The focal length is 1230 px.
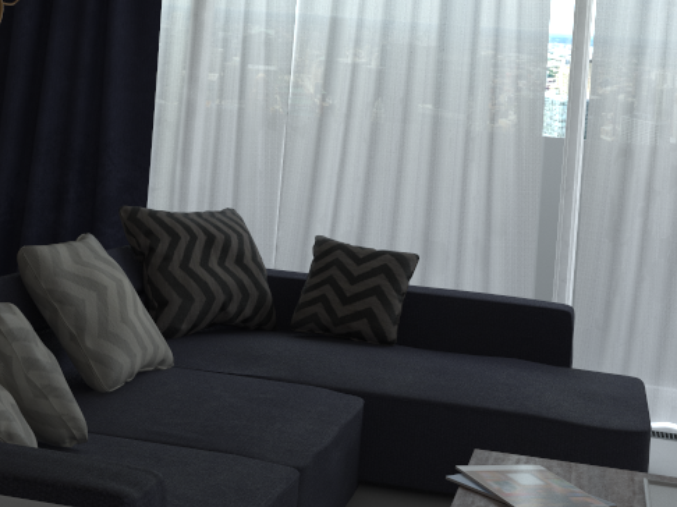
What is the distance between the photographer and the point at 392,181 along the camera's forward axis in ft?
17.4

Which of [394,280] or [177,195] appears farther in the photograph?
[177,195]

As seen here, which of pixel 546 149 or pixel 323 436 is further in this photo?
pixel 546 149

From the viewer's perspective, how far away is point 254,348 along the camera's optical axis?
4.19 metres

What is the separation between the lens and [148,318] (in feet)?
12.4

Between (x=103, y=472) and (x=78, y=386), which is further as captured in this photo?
(x=78, y=386)

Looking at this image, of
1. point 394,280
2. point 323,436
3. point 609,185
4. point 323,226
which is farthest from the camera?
point 323,226

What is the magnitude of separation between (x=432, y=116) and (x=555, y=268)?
826mm

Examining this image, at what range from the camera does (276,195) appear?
17.8 ft

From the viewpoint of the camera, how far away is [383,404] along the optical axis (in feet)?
12.7

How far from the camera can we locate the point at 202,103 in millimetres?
5462

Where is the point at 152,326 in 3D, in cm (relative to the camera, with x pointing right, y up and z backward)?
(-56, -21, -378)

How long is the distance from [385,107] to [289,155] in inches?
18.7

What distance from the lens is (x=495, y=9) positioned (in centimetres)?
512

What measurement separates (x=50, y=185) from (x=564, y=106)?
231 centimetres

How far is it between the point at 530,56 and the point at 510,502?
9.27 ft

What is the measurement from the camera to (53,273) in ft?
11.4

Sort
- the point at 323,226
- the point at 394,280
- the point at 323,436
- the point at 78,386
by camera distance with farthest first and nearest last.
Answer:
1. the point at 323,226
2. the point at 394,280
3. the point at 78,386
4. the point at 323,436

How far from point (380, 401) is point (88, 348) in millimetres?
929

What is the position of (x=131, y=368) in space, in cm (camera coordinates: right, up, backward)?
(-58, -31, -355)

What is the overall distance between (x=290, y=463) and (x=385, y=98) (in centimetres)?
248

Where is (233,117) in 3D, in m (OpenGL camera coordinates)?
(-0.47, 0.60, -5.46)

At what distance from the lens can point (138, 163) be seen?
5.48 meters
